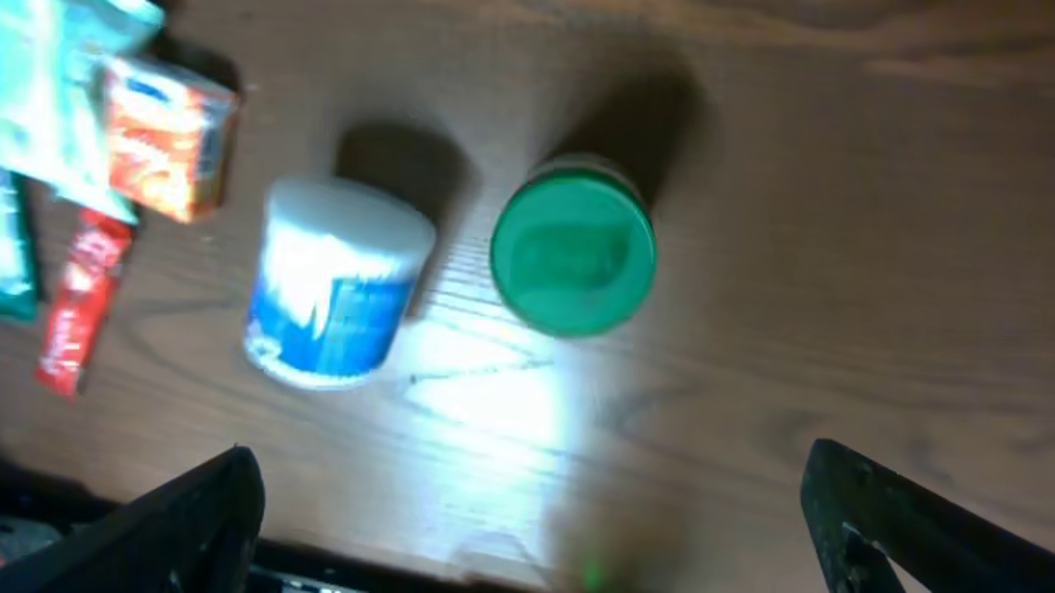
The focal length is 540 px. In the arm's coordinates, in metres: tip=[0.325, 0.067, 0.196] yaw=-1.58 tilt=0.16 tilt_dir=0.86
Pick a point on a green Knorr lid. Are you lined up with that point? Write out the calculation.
Green Knorr lid: pixel (572, 241)
Going straight down, the gripper lands at: (562, 282)
Gap right in the picture ≈ 0.004 m
Gap up in the picture ≈ 0.017 m
Picture right, in the arm's axes = (cos(yaw), sin(yaw)) = (cos(-1.58), sin(-1.58)) = (-0.009, -1.000)
Picture up, in the arm's axes = (-sin(yaw), cos(yaw)) = (1.000, -0.009)
Move = gap right × picture right + gap up × picture up = 0.004 × (-0.009, -1.000) + 0.017 × (1.000, -0.009) = (0.017, -0.004) m
Goal = tip + move = (0.325, 0.067) + (0.017, -0.004) = (0.342, 0.063) m
Distance to move = √(0.017² + (-0.004)²) = 0.017 m
Lined up (within 0.02 m)? 0.017 < 0.02, so yes
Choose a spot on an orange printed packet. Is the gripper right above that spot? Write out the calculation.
Orange printed packet: pixel (170, 107)
Going straight down, the gripper lands at: (562, 282)
Gap right in the picture ≈ -0.202 m
Gap up in the picture ≈ 0.066 m
Picture right, in the arm's axes = (cos(yaw), sin(yaw)) = (cos(-1.58), sin(-1.58)) = (-0.009, -1.000)
Picture up, in the arm's axes = (-sin(yaw), cos(yaw)) = (1.000, -0.009)
Move = gap right × picture right + gap up × picture up = -0.202 × (-0.009, -1.000) + 0.066 × (1.000, -0.009) = (0.068, 0.201) m
Goal = tip + move = (0.325, 0.067) + (0.068, 0.201) = (0.393, 0.268) m
Distance to move = √(0.068² + 0.201²) = 0.212 m
Lined up (within 0.02 m)? 0.212 ≥ 0.02, so no
